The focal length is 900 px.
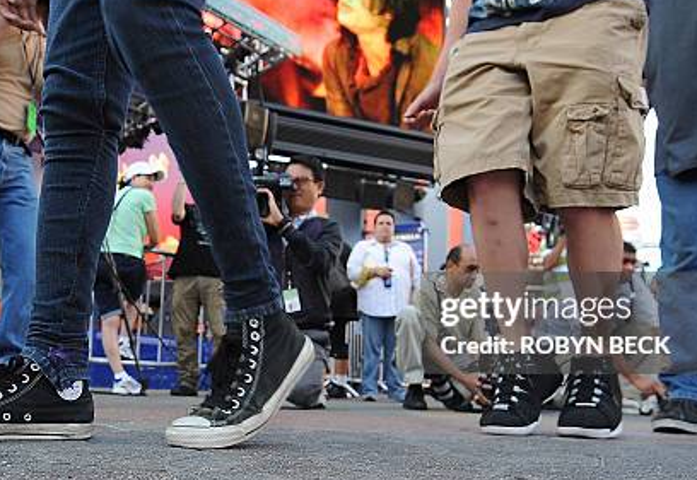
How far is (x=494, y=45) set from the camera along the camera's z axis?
1.99 m

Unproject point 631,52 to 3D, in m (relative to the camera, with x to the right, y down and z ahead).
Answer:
(0.60, -0.40, 1.92)

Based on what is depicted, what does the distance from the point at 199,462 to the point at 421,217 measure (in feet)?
44.2

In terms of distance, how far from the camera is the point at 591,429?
1.83 meters

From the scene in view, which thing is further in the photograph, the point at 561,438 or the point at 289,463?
the point at 561,438

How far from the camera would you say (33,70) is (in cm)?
265

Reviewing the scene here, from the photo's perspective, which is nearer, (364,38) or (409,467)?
(409,467)

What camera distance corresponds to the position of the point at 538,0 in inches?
76.6

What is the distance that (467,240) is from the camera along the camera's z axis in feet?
49.0

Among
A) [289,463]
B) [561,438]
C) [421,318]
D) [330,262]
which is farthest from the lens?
[421,318]

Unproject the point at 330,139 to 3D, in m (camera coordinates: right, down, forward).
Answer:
(-0.22, -1.26, 11.14)

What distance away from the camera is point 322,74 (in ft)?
39.2

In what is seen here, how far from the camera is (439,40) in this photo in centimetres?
1322

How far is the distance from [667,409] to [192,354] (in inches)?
130

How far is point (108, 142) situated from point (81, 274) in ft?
0.70

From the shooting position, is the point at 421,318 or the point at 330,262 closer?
the point at 330,262

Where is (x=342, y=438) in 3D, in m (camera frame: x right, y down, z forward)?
(-0.01, 0.34, 1.57)

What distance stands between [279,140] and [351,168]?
124cm

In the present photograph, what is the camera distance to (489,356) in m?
3.21

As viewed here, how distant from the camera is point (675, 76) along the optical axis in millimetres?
2587

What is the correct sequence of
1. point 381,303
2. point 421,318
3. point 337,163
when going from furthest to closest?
1. point 337,163
2. point 381,303
3. point 421,318

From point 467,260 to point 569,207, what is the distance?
12.0ft

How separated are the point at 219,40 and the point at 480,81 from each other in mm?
6485
